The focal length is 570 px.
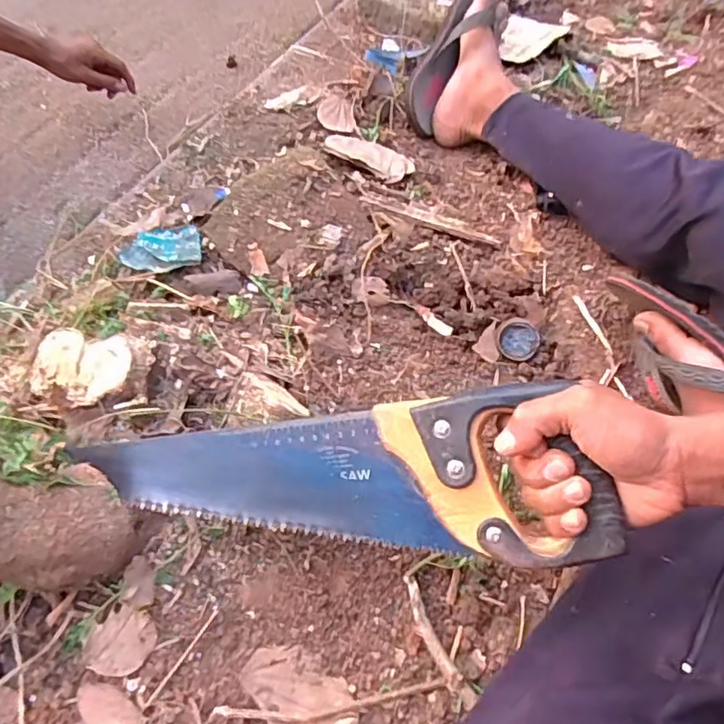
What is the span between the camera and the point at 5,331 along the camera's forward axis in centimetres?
57.2

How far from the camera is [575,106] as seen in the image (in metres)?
0.74

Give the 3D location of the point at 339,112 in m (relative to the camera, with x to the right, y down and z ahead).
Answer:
(-0.029, -0.324, 0.734)

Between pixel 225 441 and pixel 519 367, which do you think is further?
pixel 519 367

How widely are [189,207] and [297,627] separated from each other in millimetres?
463

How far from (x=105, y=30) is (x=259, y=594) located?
3.769 ft

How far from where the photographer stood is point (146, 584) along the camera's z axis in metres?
0.41

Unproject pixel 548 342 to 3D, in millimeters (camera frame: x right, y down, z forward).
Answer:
(182, -19, 552)

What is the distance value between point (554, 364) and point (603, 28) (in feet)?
1.98

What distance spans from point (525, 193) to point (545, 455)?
0.43 m

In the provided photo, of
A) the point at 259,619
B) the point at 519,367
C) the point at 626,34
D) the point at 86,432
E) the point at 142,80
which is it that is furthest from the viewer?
the point at 142,80

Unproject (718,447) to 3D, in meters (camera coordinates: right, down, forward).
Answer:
(0.196, 0.047, 0.310)

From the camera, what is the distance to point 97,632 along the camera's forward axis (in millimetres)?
404

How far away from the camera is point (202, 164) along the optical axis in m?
0.71

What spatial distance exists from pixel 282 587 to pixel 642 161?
52.0 cm

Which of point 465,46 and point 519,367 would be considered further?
point 465,46

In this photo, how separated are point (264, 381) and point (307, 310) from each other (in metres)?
0.10

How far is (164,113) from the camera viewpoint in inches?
38.31

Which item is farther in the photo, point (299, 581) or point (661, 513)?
point (299, 581)

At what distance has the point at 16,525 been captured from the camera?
0.36m

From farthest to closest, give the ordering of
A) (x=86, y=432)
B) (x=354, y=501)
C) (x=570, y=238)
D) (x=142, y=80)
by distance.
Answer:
(x=142, y=80) > (x=570, y=238) > (x=86, y=432) > (x=354, y=501)

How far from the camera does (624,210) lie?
1.823 ft

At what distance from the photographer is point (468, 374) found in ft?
1.77
